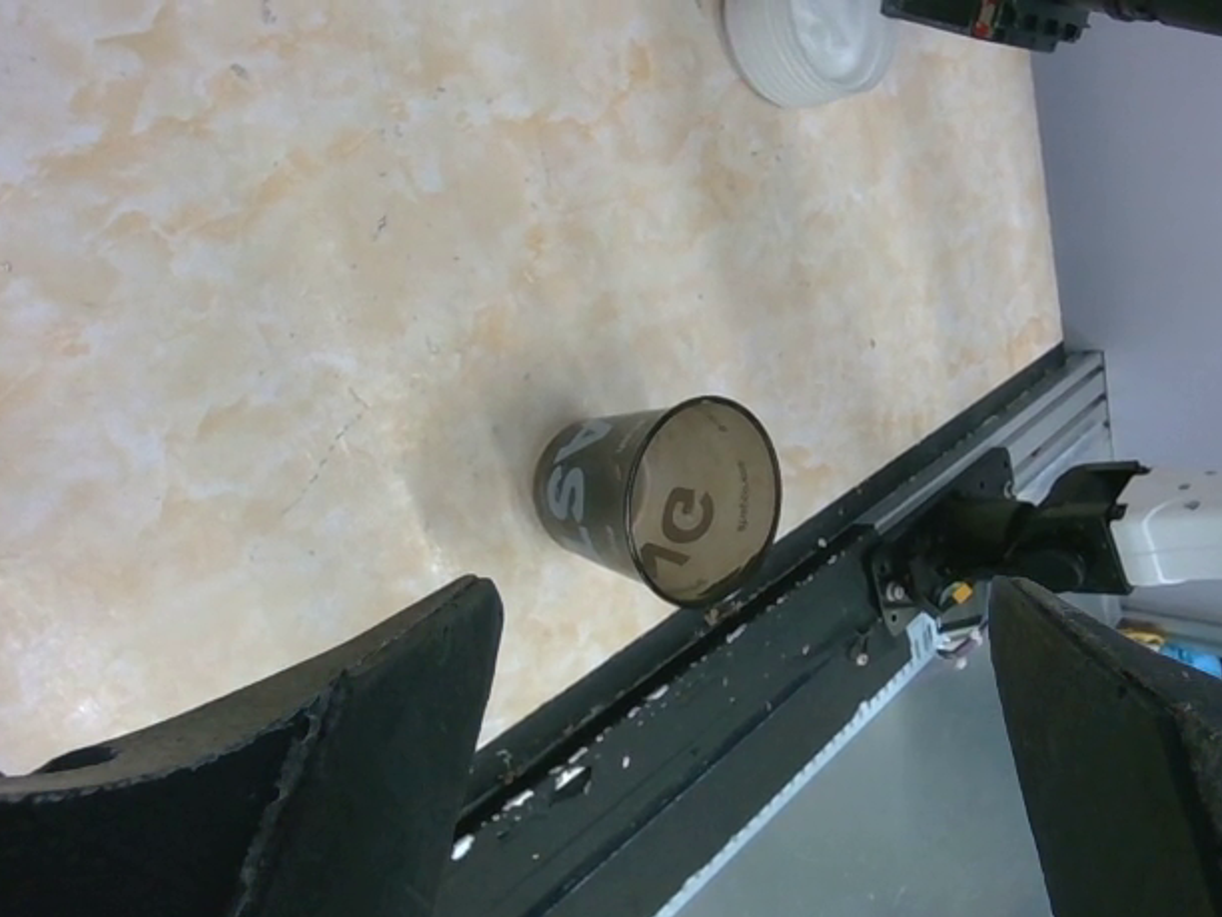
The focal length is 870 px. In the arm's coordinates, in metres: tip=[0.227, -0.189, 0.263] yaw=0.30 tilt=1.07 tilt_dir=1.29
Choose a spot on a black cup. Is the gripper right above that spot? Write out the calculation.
Black cup: pixel (697, 488)
Going straight down, the gripper lands at: (275, 506)
Offset right in the image ≈ 0.174 m
Offset up in the image ≈ 0.003 m
Image right, in the arm's axes = (cos(yaw), sin(yaw)) = (cos(0.30), sin(0.30)) = (0.955, 0.296)
Image up, in the arm's axes = (-sin(yaw), cos(yaw)) = (-0.296, 0.955)
Move = offset right × image right + offset up × image up = 0.174 × (0.955, 0.296) + 0.003 × (-0.296, 0.955) = (0.165, 0.054) m
Target = tip + move = (0.227, -0.189) + (0.165, 0.054) = (0.392, -0.135) m
Distance to move = √(0.165² + 0.054²) = 0.174 m
Lined up (within 0.02 m)? 0.174 ≥ 0.02, so no
